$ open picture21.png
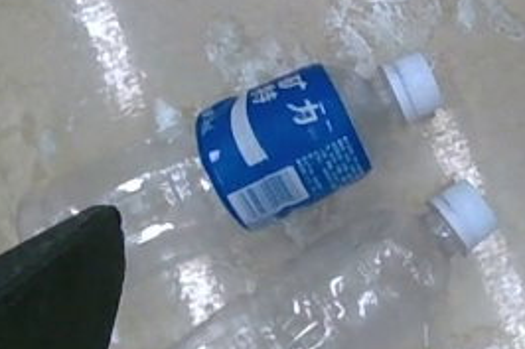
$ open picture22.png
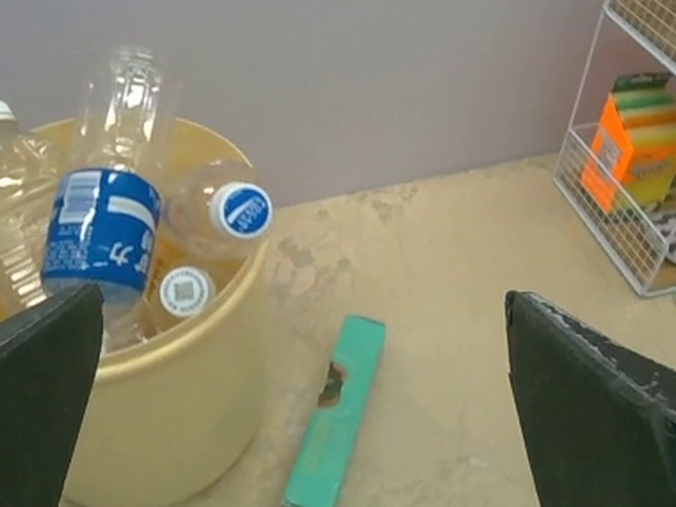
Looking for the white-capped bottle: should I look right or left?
Left.

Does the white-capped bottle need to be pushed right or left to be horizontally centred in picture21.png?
Left.

